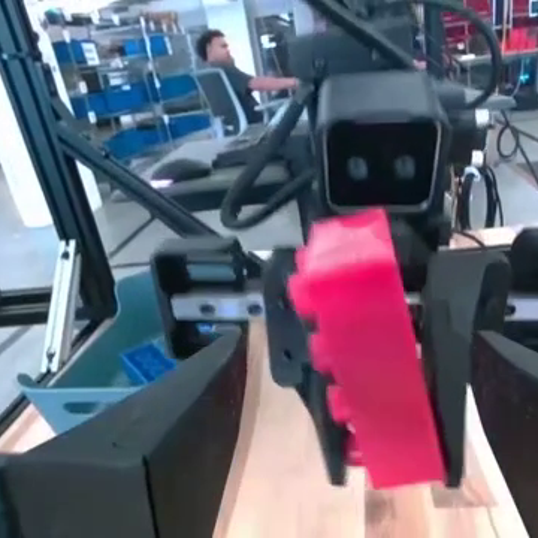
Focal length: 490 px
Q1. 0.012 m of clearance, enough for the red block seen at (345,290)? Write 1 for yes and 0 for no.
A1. 0

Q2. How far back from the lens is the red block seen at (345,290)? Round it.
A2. 10 cm.

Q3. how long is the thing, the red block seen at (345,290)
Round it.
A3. 7 cm.

